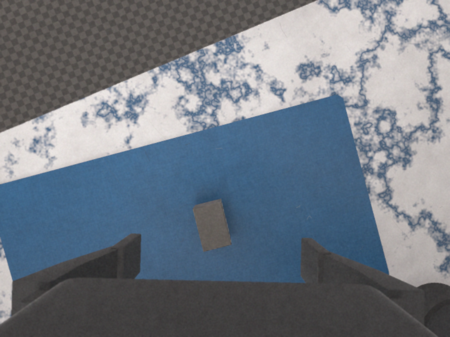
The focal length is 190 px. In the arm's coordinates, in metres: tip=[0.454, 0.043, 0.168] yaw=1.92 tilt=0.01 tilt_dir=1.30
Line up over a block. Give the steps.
Block: at (212, 225)
Spot straight below the gripper: (221, 221)
Error right in the image ~ -0.009 m
Error up in the image ~ -0.004 m
Image right, in the arm's axes = (cos(yaw), sin(yaw)) = (cos(1.92), sin(1.92)) = (-0.342, 0.940)
Image up, in the arm's axes = (-sin(yaw), cos(yaw)) = (-0.940, -0.342)
Move = error right * image right + error up * image up = -0.009 * (-0.342, 0.940) + (-0.004) * (-0.940, -0.342) = (0.007, -0.007) m
Goal = tip + move = (0.454, 0.043) + (0.007, -0.007) = (0.461, 0.036) m
Length of the move = sqrt(0.007**2 + (-0.007)**2) = 0.010 m
Lined up to begin with (within 0.02 m)? 0.010 < 0.02, so yes
